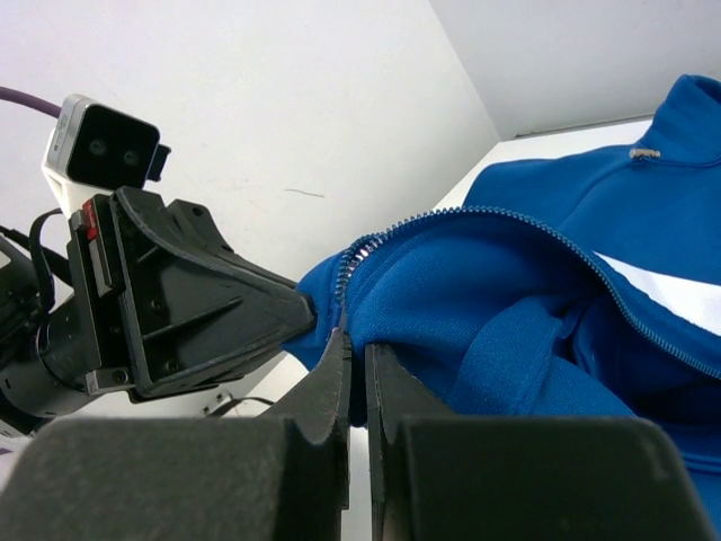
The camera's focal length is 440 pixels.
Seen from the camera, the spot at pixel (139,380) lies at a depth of 19.2cm.
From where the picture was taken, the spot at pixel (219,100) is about 68.9cm away.
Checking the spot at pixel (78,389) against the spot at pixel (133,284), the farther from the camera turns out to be the spot at pixel (78,389).
